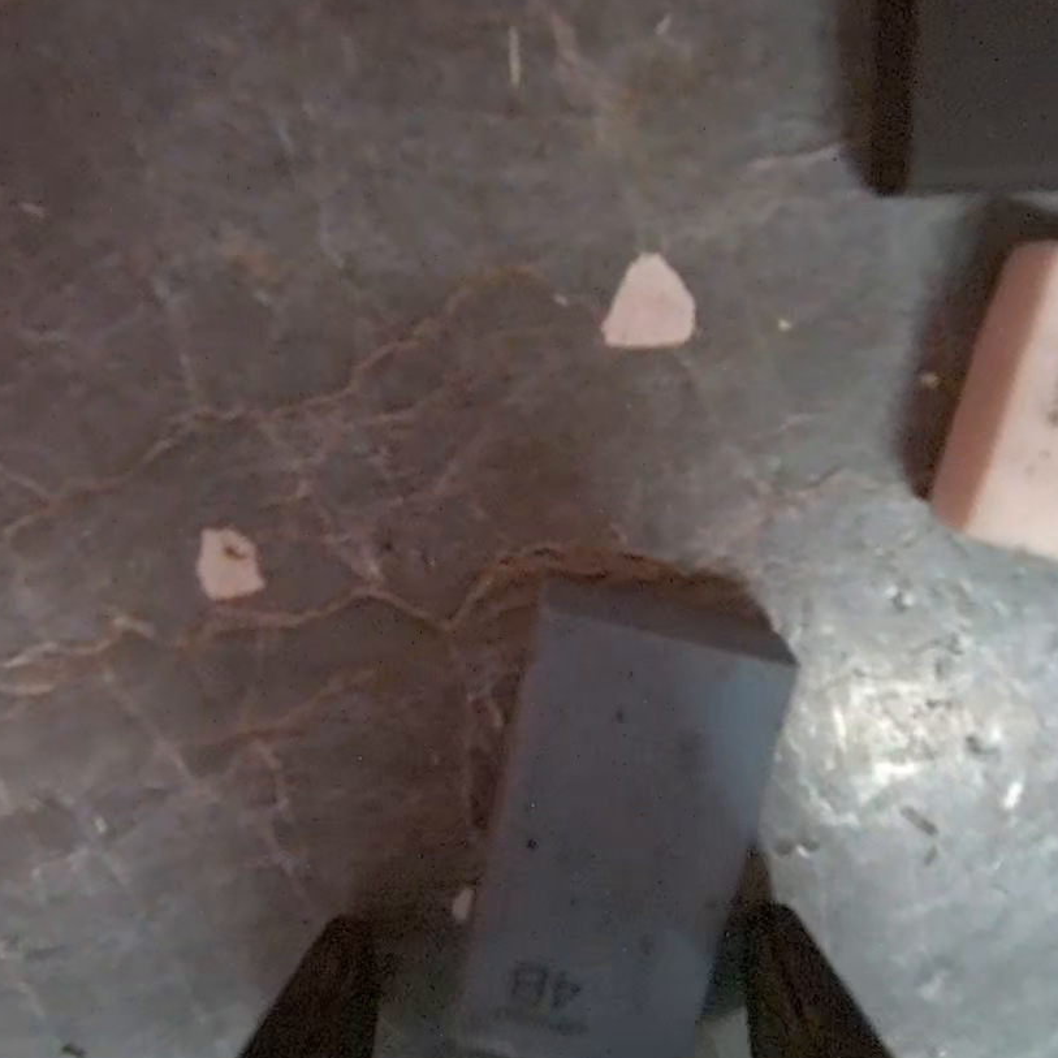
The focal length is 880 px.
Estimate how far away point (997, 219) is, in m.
0.082
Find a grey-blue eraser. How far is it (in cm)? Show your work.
Location: (652, 699)
Edge pixels: (495, 807), (744, 862)
Apparent size = √((744 − 495)² + (862 − 807)²) = 255 px
Actual size ≈ 2.4 cm
Distance = focal length × actual size / apparent size = 880 × 2.4 / 255 = 8.3 cm
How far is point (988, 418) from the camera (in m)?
0.078
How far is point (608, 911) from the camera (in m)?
0.085
